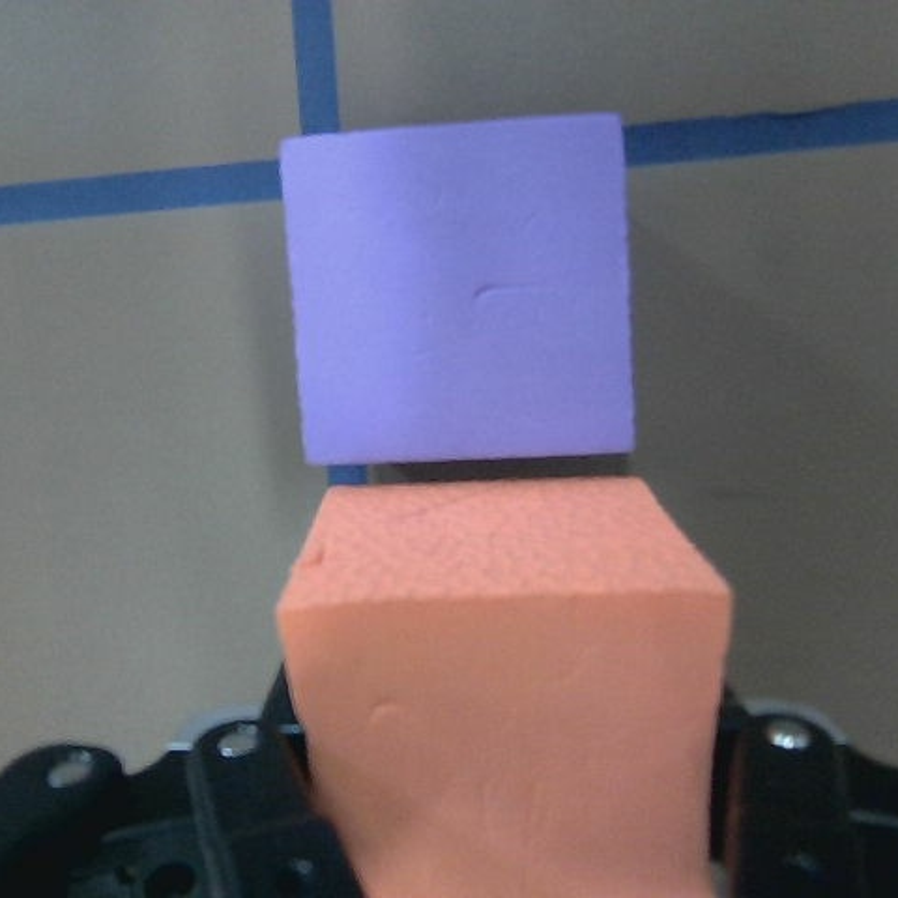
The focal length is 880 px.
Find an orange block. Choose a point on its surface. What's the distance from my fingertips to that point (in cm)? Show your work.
Where the fingertips would meet: at (490, 659), depth ≈ 15.9 cm
Orange block: at (506, 646), depth ≈ 11.2 cm
Ahead = object depth - fingertip depth = 11.2 - 15.9 = -4.7 cm
Right of the fingertips ≈ -0.1 cm
Down from the fingertips ≈ -1.3 cm
Distance = √(ahead² + right² + down²) = √((-4.7)² + (-0.1)² + (-1.3)²) = 4.9 cm
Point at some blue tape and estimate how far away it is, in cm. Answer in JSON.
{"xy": [238, 182], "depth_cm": 22.1}
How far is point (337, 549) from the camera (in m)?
0.129
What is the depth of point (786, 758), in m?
0.105
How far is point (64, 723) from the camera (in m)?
0.241
